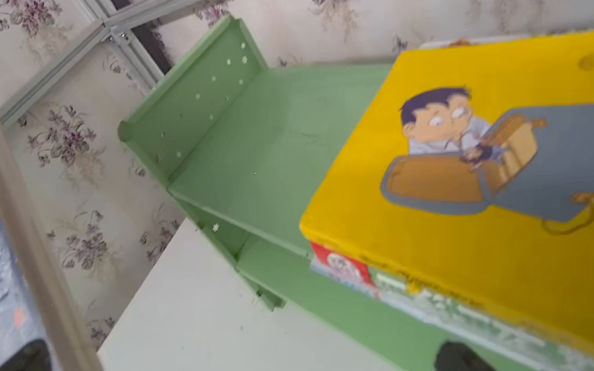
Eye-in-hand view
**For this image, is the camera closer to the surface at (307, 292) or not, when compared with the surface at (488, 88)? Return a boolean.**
False

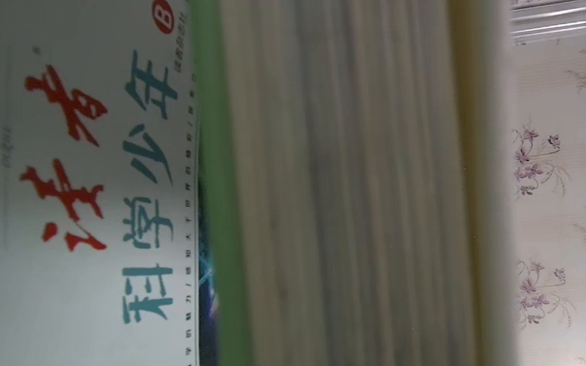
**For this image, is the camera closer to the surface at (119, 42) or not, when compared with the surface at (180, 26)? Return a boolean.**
True

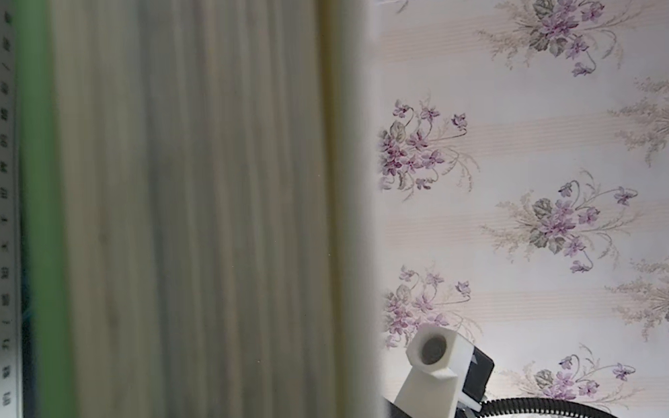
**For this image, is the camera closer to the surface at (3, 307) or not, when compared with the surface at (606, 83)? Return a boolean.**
True

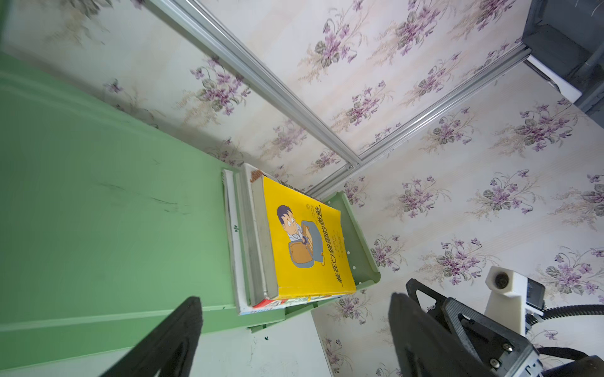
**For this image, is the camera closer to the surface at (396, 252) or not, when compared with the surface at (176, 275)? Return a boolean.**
False

